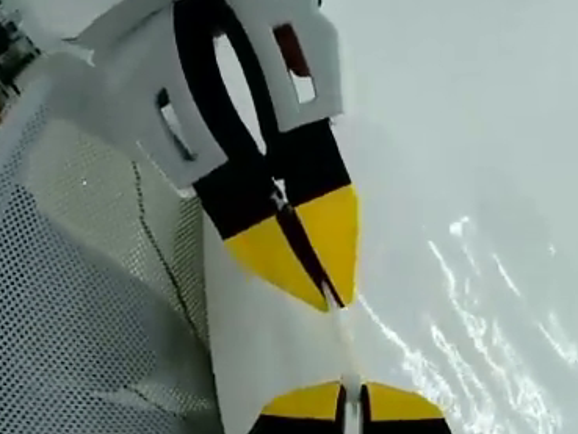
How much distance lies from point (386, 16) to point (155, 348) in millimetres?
429

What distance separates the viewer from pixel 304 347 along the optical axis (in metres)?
0.20

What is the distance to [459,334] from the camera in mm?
179

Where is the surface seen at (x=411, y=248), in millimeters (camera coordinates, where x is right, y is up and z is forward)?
(82, -21, 212)

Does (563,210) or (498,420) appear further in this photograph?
(563,210)

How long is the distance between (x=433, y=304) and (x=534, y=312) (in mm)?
77

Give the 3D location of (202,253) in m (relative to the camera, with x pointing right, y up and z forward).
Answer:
(-0.068, -0.028, 0.251)

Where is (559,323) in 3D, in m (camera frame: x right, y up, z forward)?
(0.184, -0.076, 0.163)

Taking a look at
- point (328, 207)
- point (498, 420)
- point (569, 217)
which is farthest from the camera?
point (569, 217)

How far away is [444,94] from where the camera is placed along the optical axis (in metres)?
0.27

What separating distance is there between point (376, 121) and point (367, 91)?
0.132 ft

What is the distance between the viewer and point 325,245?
0.372 feet

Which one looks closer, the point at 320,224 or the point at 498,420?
the point at 320,224

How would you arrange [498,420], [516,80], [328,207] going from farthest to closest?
[516,80] → [498,420] → [328,207]

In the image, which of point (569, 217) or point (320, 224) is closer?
point (320, 224)

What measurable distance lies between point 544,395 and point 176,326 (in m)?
0.26

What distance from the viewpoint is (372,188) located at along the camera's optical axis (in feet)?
0.78

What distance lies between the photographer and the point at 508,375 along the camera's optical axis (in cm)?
15.9

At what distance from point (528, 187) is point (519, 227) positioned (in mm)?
42

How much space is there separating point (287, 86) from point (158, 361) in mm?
191

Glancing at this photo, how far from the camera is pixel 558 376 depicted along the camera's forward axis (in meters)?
0.15

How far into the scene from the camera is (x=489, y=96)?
0.26 metres

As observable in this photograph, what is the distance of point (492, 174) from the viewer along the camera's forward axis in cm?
22.5
